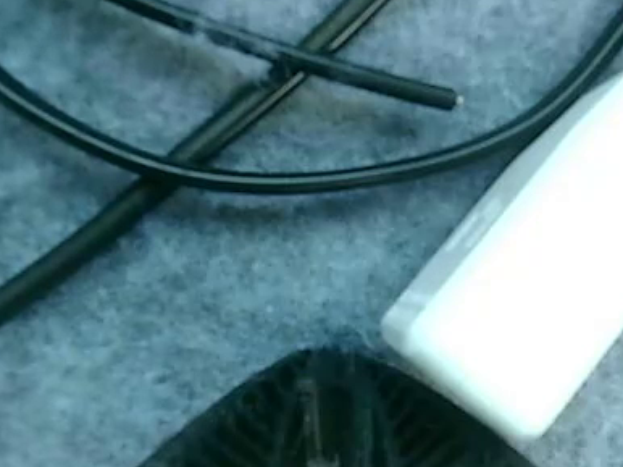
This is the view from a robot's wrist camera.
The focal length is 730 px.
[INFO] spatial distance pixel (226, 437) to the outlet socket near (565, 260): 50 mm.
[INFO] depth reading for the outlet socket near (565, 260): 79 mm.
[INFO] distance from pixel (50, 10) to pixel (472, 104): 63 mm.
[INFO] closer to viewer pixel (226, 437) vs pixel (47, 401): Pixel (226, 437).
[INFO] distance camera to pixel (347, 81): 105 mm.
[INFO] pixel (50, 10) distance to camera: 111 mm.
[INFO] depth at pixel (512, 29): 108 mm.
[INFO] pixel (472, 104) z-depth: 110 mm.
